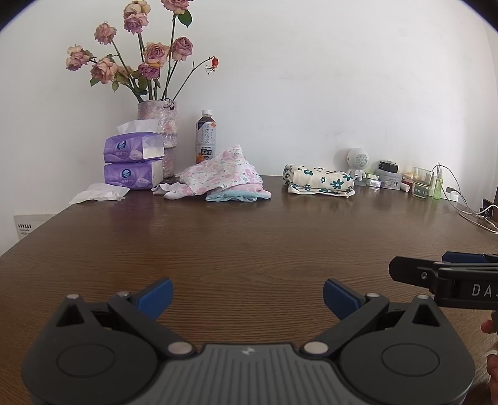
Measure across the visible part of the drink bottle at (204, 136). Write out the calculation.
Actual size ~ 6.3 cm
Edge pixels: (195, 136), (216, 137)
Size in pixels = sqrt((216 - 195)**2 + (137 - 136)**2) = 21 px
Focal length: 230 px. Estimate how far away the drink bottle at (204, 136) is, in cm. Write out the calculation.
Depth = focal length * actual size / size in pixels = 230 * 6.3 / 21 = 69.0 cm
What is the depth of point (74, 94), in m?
0.591
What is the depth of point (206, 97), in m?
0.668
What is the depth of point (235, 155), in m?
0.544
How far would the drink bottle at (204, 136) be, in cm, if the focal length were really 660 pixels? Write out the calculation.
Depth = focal length * actual size / size in pixels = 660 * 6.3 / 21 = 198.0 cm
